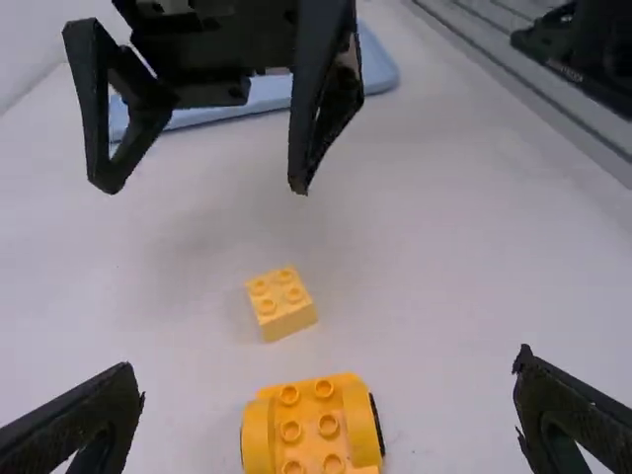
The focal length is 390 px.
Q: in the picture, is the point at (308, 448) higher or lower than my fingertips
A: The point at (308, 448) is lower in the picture.
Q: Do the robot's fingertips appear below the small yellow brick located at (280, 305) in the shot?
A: Yes.
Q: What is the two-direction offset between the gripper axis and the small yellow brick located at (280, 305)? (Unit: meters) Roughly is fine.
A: Shift 0.03 m to the left and 0.06 m down.
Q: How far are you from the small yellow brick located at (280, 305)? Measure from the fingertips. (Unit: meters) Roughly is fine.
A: The gap is 0.13 m.
